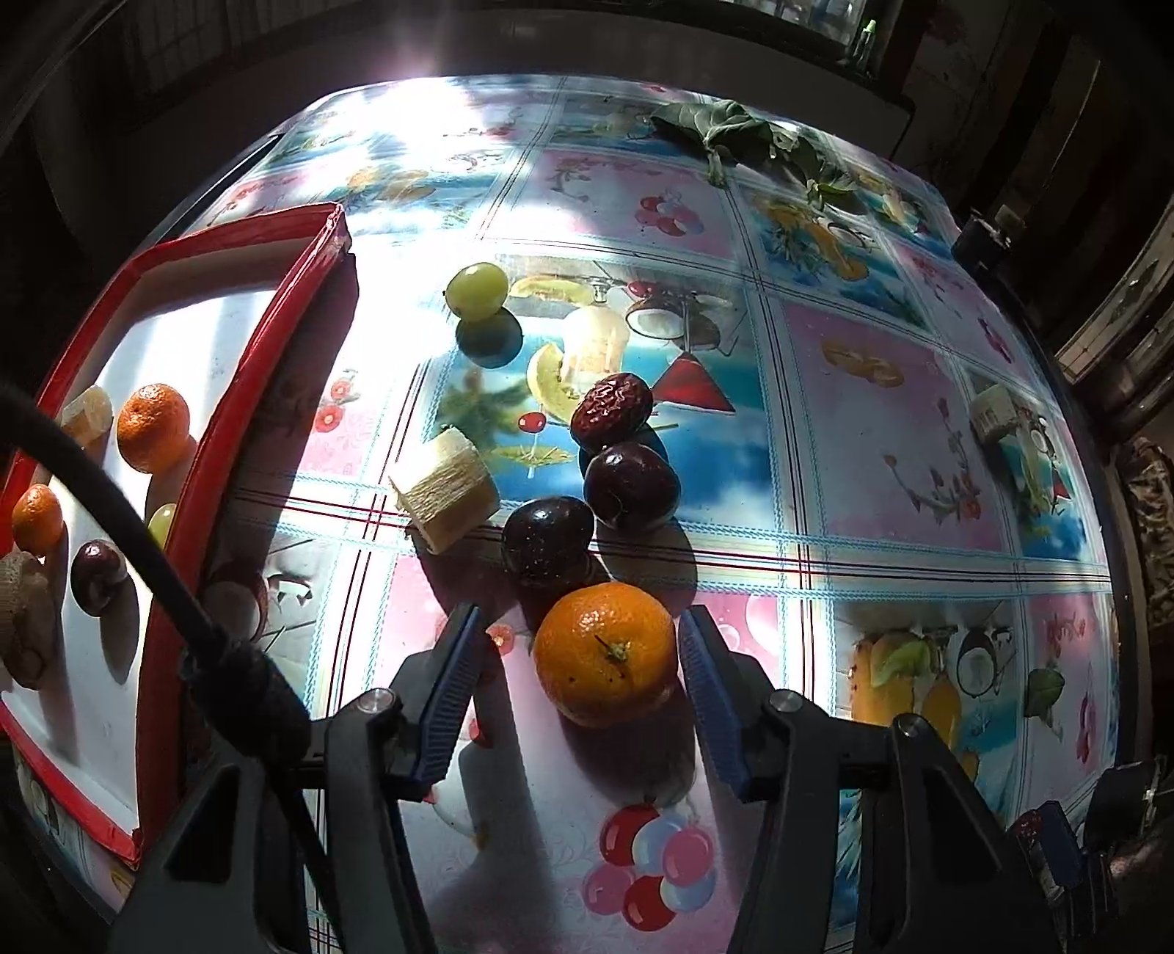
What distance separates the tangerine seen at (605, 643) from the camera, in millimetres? 94 millimetres
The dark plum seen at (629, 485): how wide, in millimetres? 27 millimetres
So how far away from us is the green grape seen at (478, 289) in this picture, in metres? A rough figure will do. 0.16 metres
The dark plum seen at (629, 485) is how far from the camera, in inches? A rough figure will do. 5 inches
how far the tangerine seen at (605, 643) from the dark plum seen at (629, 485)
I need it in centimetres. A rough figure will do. 5 centimetres
